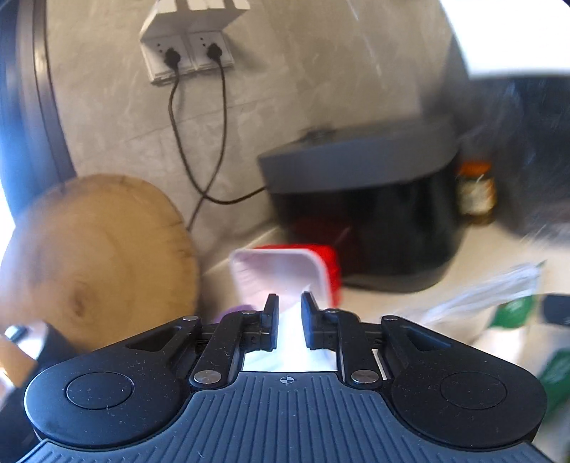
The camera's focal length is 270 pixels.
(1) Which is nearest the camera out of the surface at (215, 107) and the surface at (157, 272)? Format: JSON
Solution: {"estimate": "surface at (157, 272)"}
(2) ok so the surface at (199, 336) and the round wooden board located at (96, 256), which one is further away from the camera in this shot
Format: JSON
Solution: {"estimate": "round wooden board located at (96, 256)"}
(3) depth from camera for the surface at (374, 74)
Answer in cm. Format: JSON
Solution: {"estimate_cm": 47.3}
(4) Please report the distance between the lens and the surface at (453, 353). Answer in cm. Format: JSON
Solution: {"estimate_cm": 6.4}
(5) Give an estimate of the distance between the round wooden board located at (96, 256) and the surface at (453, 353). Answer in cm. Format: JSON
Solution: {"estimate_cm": 40.8}
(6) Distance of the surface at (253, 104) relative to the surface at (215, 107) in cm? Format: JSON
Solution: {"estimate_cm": 9.0}
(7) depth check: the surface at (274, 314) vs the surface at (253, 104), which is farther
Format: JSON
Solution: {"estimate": "surface at (253, 104)"}
